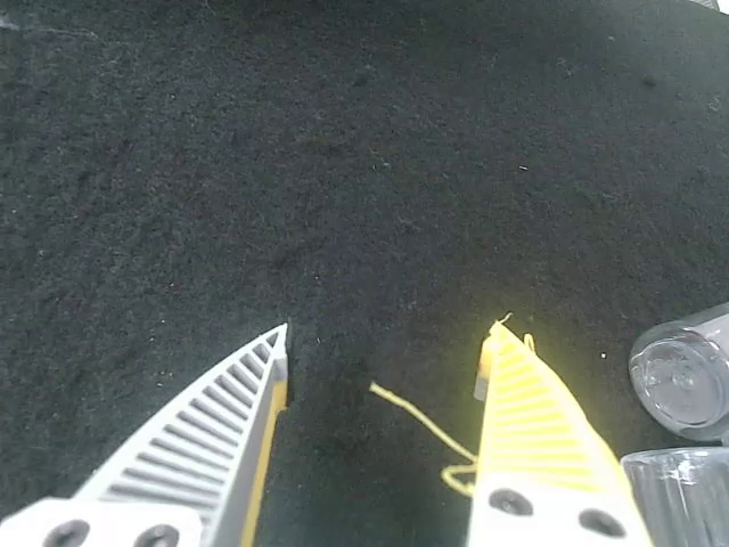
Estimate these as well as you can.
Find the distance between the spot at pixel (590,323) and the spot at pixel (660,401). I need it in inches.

roughly 1.5 in

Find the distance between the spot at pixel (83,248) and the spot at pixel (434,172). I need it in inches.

roughly 5.7 in

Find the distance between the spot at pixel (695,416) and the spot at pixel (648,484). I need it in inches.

roughly 1.3 in

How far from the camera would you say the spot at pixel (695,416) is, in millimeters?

roughly 180 mm

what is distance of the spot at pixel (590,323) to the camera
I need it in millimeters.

roughly 213 mm

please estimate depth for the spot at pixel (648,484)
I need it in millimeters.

roughly 166 mm

